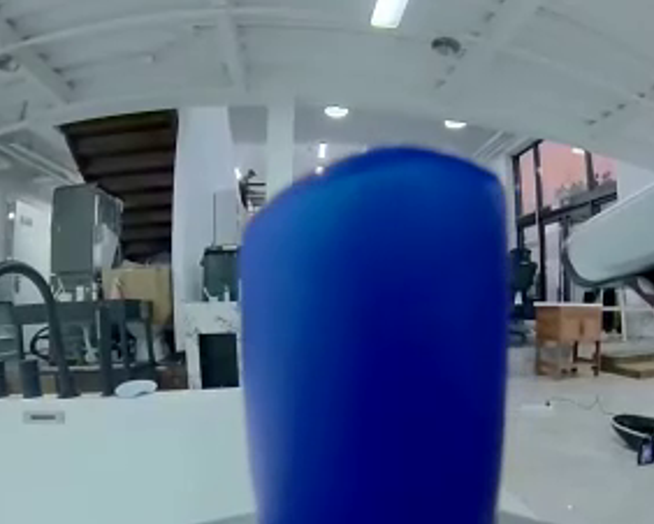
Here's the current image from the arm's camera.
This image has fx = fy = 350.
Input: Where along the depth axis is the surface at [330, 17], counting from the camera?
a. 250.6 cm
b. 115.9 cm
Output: a. 250.6 cm
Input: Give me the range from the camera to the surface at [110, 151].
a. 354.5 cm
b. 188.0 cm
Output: a. 354.5 cm
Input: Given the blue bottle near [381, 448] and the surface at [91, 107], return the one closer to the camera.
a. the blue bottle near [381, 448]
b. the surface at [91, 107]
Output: a. the blue bottle near [381, 448]
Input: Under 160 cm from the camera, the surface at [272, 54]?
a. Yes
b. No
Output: b. No
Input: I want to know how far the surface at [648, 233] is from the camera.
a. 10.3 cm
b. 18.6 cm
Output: a. 10.3 cm
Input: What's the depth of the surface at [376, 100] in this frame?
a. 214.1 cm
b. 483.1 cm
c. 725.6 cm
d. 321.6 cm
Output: d. 321.6 cm
